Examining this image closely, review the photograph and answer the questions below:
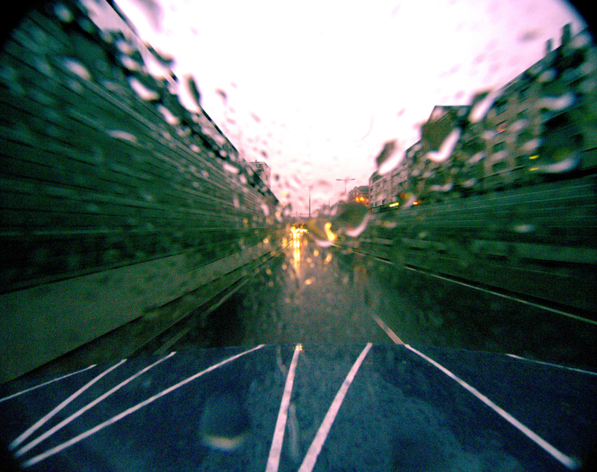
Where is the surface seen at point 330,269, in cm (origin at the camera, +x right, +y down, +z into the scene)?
(149, 152, 1005)

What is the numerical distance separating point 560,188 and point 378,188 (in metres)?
66.5

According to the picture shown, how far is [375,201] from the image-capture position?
75.6 m

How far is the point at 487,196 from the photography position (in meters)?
15.8

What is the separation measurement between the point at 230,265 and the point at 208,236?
2.17 m

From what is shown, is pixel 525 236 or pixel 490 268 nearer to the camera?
pixel 525 236

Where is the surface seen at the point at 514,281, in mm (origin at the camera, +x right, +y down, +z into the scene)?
(13907, 2819, 13542)

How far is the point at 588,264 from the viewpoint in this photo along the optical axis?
10151 millimetres

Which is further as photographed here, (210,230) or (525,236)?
(525,236)

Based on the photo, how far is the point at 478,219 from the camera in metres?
16.5

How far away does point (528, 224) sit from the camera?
1291 centimetres

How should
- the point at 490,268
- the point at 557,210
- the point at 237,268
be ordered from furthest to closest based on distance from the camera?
the point at 490,268, the point at 557,210, the point at 237,268

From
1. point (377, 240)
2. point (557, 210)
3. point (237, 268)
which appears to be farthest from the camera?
point (377, 240)

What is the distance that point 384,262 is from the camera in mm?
12061

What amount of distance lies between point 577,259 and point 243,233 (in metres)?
16.8

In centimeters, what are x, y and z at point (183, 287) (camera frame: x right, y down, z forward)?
(-279, 118, 503)

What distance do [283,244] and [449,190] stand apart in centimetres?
3199

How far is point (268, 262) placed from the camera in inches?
520

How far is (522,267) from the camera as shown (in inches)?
518

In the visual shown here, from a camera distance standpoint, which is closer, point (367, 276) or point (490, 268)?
point (367, 276)

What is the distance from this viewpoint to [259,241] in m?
14.1

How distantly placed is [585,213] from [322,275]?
13.4 metres

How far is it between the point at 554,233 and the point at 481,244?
4683mm
